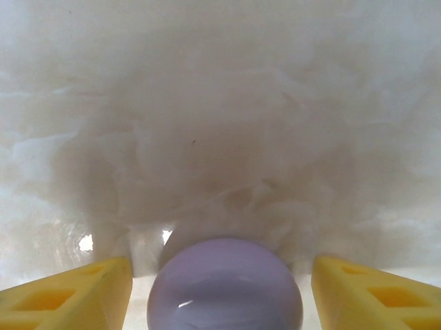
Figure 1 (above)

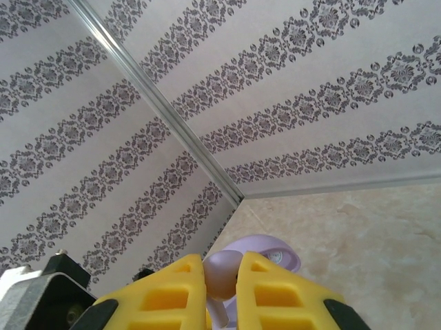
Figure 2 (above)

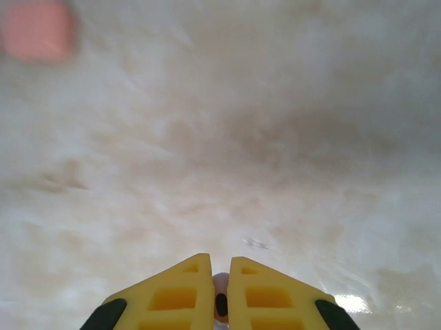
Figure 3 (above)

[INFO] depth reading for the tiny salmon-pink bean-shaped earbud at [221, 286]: 83 millimeters
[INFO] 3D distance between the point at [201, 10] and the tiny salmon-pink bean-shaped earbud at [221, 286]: 177 millimeters
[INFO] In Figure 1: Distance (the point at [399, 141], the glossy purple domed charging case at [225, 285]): 68 millimeters
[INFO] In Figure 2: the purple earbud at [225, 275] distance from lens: 87 millimeters
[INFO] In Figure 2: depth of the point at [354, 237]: 498 millimeters
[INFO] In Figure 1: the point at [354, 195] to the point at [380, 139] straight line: 19 millimeters
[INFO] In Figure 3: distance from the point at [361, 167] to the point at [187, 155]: 111 millimeters
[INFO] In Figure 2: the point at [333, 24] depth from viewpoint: 434 millimeters
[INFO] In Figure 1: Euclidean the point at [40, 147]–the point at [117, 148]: 24 millimeters
